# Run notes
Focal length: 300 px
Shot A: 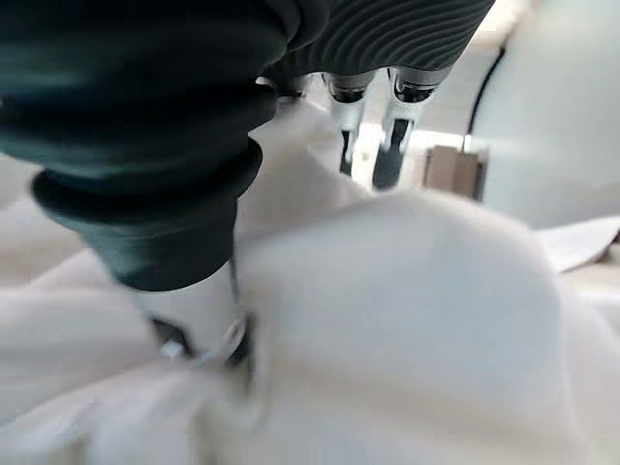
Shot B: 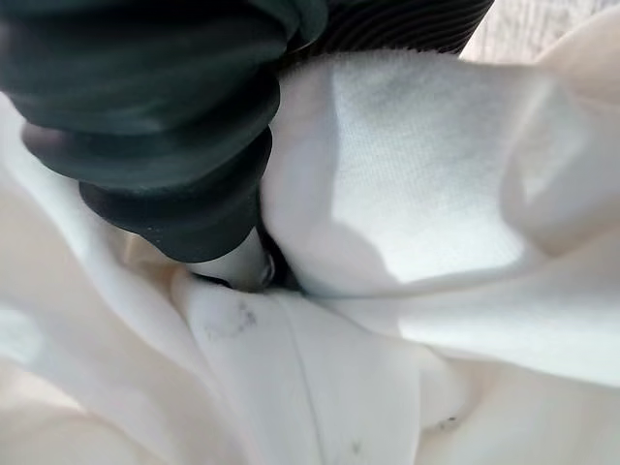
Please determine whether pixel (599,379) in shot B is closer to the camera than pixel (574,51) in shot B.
Yep

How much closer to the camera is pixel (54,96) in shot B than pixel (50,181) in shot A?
21 mm

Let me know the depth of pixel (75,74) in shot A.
44 mm

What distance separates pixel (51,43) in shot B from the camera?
40 mm

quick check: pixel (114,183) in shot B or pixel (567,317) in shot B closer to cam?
Pixel (114,183) in shot B

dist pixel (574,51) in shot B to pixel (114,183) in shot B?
160 mm

